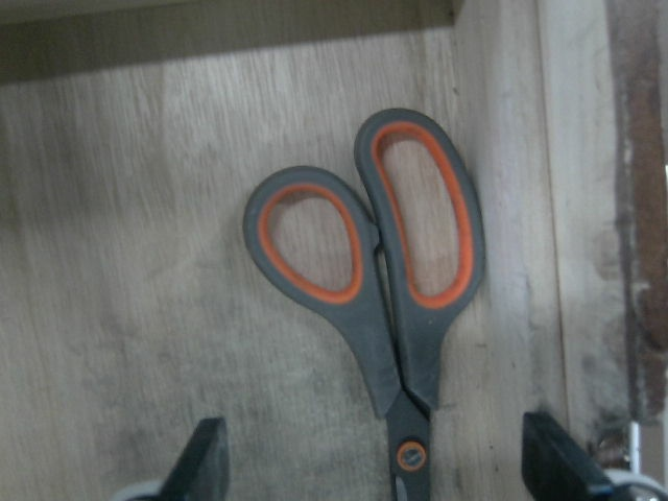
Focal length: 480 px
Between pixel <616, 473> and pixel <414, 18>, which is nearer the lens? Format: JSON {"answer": "pixel <616, 473>"}
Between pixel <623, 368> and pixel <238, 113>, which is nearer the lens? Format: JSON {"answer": "pixel <623, 368>"}
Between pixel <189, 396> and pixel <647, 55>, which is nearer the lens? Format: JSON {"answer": "pixel <647, 55>"}
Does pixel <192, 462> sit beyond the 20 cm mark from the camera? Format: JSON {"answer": false}
